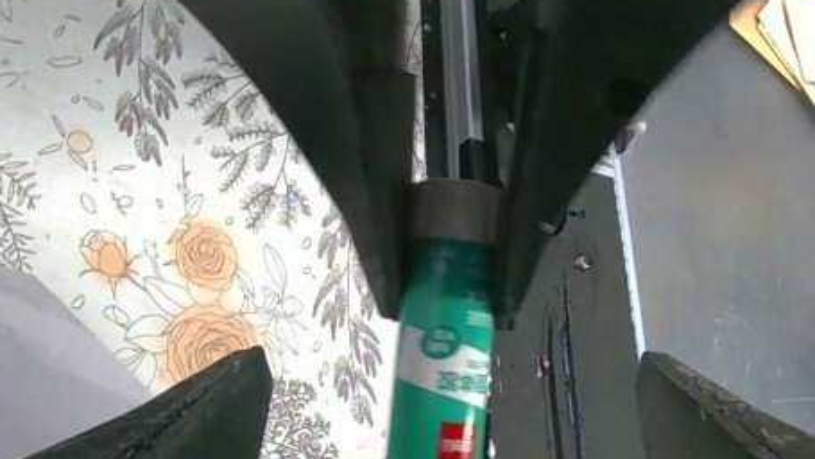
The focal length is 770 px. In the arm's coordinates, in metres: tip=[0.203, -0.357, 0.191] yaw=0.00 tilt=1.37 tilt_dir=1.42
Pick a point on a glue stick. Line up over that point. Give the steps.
Glue stick: pixel (437, 416)
Spot straight below the gripper: (441, 371)
Error right in the image ≈ 0.001 m
Error up in the image ≈ -0.008 m
Image right, in the arm's axes = (cos(yaw), sin(yaw)) = (cos(0.00), sin(0.00)) = (1.000, 0.000)
Image up, in the arm's axes = (-sin(yaw), cos(yaw)) = (0.000, 1.000)
Move = error right × image right + error up × image up = 0.001 × (1.000, 0.000) + (-0.008) × (0.000, 1.000) = (0.001, -0.008) m
Goal = tip + move = (0.203, -0.357) + (0.001, -0.008) = (0.204, -0.365) m
Distance to move = √(0.001² + (-0.008)²) = 0.008 m
Lined up before moving (within 0.02 m)? 0.008 < 0.02, so yes
